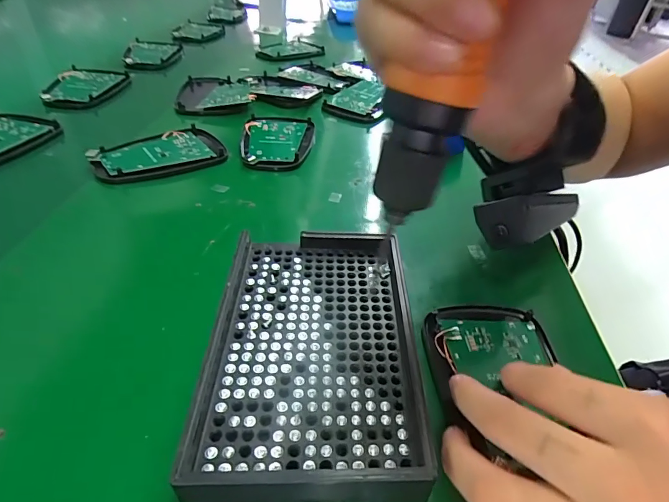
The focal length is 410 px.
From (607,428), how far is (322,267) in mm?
152

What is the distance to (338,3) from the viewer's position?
0.898 metres

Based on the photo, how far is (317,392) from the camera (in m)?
0.175

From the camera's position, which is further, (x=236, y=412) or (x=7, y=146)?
(x=7, y=146)

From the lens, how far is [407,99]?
135 mm

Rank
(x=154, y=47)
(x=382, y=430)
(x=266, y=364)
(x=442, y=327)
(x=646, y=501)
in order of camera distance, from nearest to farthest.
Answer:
(x=646, y=501), (x=382, y=430), (x=266, y=364), (x=442, y=327), (x=154, y=47)

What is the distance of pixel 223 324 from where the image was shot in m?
0.199

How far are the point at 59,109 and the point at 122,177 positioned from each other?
0.167 meters

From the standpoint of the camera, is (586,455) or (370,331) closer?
(586,455)

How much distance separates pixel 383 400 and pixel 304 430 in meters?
0.035

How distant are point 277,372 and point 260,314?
0.035 m

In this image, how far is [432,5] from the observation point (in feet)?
0.377

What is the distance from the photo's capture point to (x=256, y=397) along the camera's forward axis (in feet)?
0.570

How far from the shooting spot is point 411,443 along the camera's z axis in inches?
6.23

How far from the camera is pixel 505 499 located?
12.5cm

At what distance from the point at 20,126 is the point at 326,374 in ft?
1.172

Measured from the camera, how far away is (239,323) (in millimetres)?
203

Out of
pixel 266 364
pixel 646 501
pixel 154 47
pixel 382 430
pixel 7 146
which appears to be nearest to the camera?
pixel 646 501

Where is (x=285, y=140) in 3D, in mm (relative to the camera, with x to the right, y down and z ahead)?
(-43, -99, 376)

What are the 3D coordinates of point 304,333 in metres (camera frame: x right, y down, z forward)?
(-0.014, 0.039, 0.199)

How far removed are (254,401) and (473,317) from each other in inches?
4.81

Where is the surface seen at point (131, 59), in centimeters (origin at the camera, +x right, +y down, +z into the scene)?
(-24.4, -23.1, 52.2)
